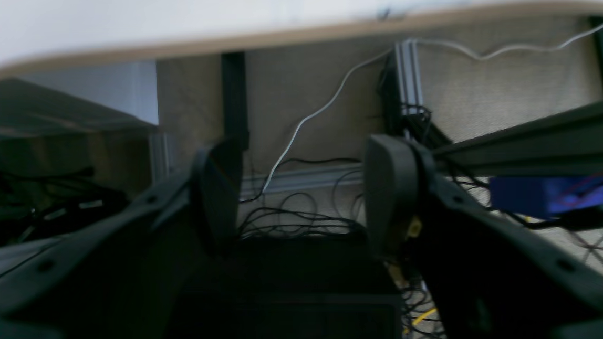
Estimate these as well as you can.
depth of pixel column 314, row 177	92.4 centimetres
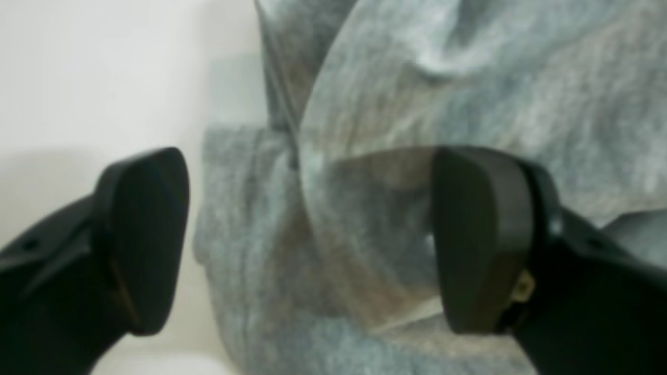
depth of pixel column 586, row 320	6.8 centimetres
